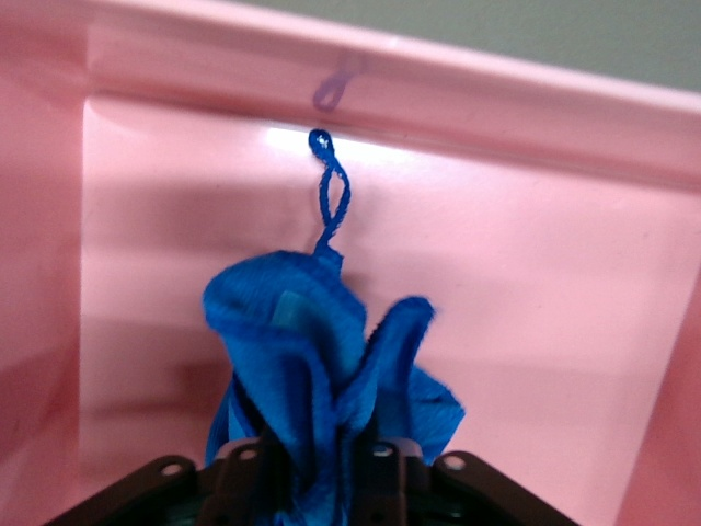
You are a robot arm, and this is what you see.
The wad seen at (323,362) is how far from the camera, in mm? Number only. 122
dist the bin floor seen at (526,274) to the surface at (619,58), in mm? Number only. 101
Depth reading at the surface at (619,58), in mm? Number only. 182
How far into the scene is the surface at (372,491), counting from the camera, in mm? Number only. 93
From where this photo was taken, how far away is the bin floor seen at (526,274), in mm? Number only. 202
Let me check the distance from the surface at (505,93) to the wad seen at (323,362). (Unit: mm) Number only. 89
